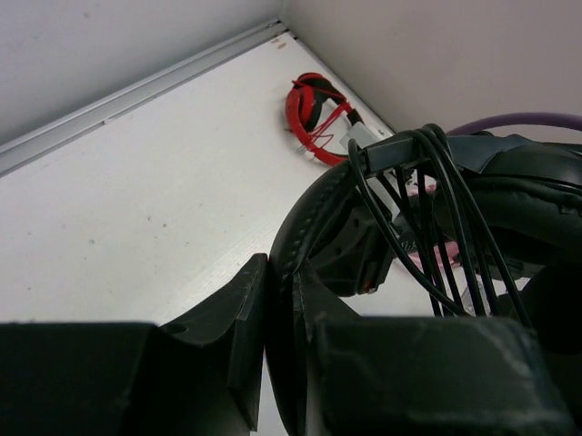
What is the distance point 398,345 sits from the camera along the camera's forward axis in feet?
0.104

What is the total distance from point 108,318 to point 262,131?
43.5cm

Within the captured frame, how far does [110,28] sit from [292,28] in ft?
1.601

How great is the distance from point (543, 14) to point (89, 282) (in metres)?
0.841

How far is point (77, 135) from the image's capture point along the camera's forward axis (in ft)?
1.950

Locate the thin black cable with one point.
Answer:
(461, 219)

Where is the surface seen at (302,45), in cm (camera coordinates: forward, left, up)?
(85.8, -2.5, 41.9)

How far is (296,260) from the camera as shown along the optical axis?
0.398ft

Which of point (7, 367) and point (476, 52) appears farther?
point (476, 52)

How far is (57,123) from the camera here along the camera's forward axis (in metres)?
0.592

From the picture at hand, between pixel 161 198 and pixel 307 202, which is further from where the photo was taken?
pixel 161 198

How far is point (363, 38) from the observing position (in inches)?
31.99

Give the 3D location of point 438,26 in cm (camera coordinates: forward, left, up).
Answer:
(69.8, -29.2, 38.0)

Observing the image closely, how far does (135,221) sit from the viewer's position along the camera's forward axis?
56.3 cm

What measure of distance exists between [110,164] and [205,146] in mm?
164

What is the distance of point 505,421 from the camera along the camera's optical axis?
0.091ft

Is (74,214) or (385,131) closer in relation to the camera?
(74,214)

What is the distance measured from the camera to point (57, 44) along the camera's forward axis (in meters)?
0.515
